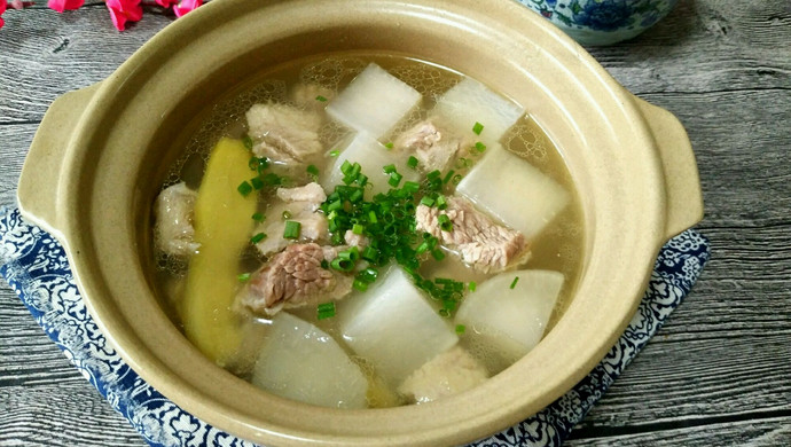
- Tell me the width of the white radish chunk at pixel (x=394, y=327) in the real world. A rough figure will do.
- 4 cm
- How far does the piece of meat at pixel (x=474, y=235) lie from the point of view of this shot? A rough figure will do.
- 35 cm
